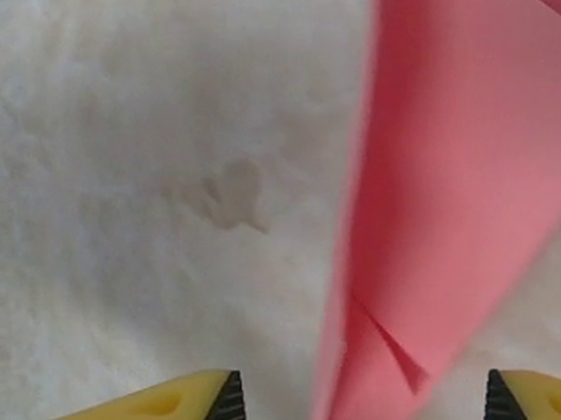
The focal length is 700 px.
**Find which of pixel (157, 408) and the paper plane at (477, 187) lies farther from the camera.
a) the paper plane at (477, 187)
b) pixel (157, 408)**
a

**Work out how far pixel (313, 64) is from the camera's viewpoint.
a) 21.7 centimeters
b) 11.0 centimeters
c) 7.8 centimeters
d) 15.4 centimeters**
a

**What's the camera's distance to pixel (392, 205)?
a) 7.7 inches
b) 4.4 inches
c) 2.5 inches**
a

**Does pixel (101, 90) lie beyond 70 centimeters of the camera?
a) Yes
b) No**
b

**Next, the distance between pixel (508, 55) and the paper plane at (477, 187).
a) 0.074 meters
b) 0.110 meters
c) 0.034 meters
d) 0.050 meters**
c

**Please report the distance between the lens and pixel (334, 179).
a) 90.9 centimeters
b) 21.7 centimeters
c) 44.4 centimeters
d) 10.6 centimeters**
b

